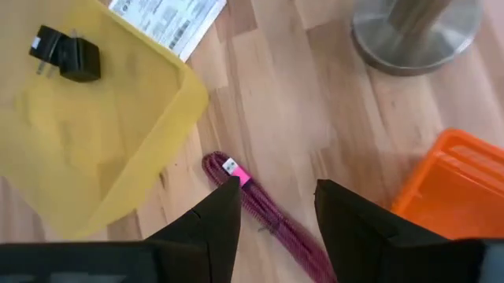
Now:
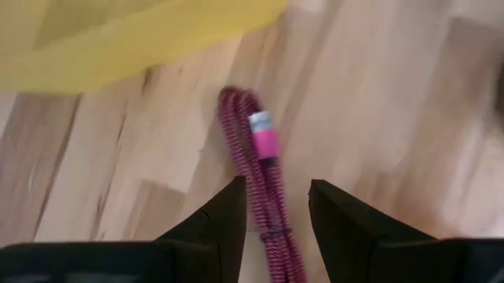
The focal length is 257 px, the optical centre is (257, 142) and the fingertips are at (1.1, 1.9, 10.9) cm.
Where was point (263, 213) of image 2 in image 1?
[261, 216]
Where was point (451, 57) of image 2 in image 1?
[320, 52]
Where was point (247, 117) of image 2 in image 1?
[222, 166]
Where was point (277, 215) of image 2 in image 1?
[271, 214]
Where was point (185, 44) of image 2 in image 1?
[169, 150]
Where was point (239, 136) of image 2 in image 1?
[223, 180]
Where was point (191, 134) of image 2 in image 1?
[200, 195]
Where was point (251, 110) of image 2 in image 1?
[222, 161]
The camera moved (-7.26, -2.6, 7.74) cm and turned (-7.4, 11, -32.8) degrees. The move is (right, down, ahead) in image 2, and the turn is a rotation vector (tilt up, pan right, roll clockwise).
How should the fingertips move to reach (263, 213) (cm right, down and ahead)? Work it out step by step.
Match in image 1: (261, 216)
Lens distortion: small
Without the rotation = (261, 216) rotated by (7.4, -11, 32.8) degrees = (182, 161)
Shift in x = 182 − 263 = -81 px
Pixels from centre = 182 − 257 = -75 px
Depth = (focal length × move right − pixels from centre × move ahead) ÷ shift = (257 × (-7.26) − (-75) × 7.74) ÷ (-81) = (-1865.82 − (-580.5)) ÷ (-81) = -1285.32 ÷ (-81) = 15.9 cm
Right of the camera = (x − centre x) × depth ÷ focal length = (263 − 257) × 15.9 ÷ 257 = 0.4 cm
Down from the camera = (y − centre y) × depth ÷ focal length = (213 − 142) × 15.9 ÷ 257 = 4.4 cm
From the fingertips = (right, down, depth) − fingertips = (0.4, 4.4, 15.9) − (1.1, 1.9, 10.9) = (-0.7, 2.5, 5.0) cm
Is that point where the fingertips would close? no
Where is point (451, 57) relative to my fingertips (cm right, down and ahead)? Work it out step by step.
Match in image 1: (320, 52)
Lens distortion: small
Without the rotation = (320, 52) rotated by (7.4, -11, 32.8) degrees = (321, 56)
Shift in x = 321 − 451 = -130 px
Pixels from centre = 321 − 257 = 64 px
Depth = (focal length × move right − pixels from centre × move ahead) ÷ shift = (257 × (-7.26) − 64 × 7.74) ÷ (-130) = (-1865.82 − 495.36) ÷ (-130) = -2361.18 ÷ (-130) = 18.2 cm
Right of the camera ≈ 14.0 cm
Down from the camera ≈ -6.1 cm
From the fingertips = (right, down, depth) − fingertips = (14.0, -6.1, 18.2) − (1.1, 1.9, 10.9) = (12.9, -8.0, 7.3) cm
Is that point where the fingertips would close? no
